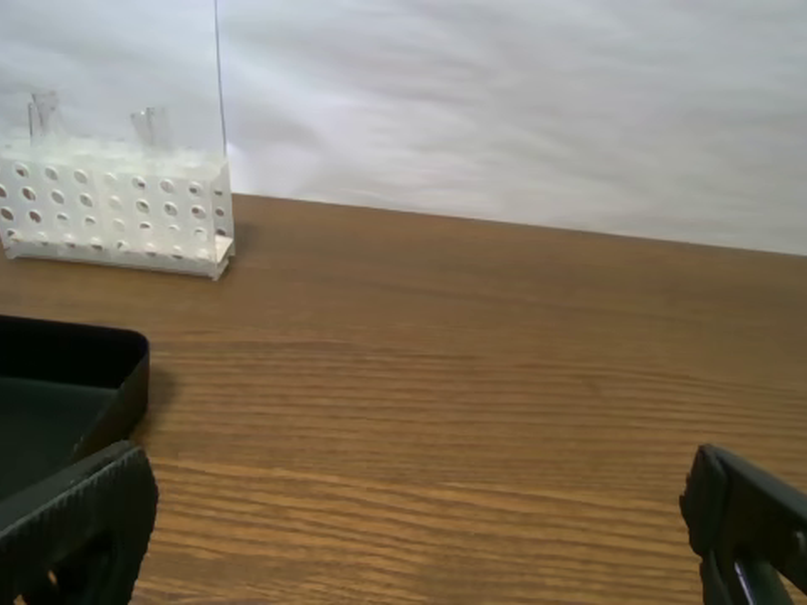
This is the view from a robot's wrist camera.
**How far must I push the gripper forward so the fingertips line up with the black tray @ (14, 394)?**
Still 18.9 centimeters.

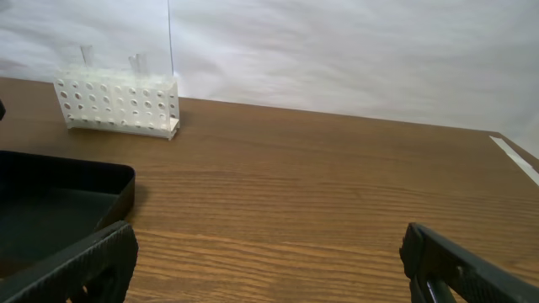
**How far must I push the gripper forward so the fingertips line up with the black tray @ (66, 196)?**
Still 19.0 centimeters.

